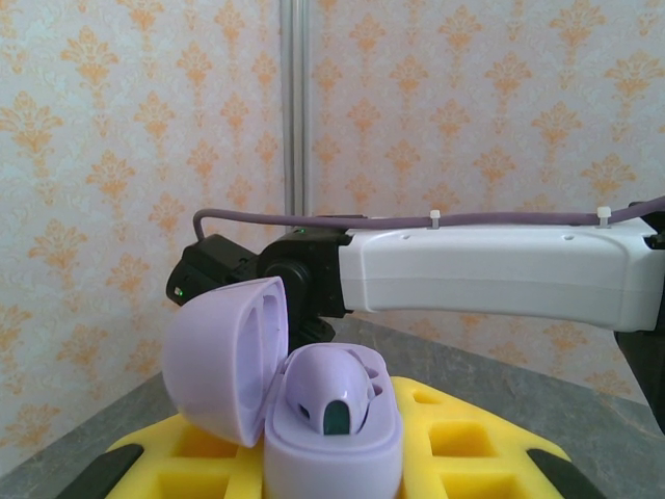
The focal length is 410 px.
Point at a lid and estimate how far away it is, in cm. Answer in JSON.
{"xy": [227, 337], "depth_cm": 5.6}
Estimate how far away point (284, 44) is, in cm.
67.0
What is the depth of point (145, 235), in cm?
52.3
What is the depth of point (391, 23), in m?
0.606
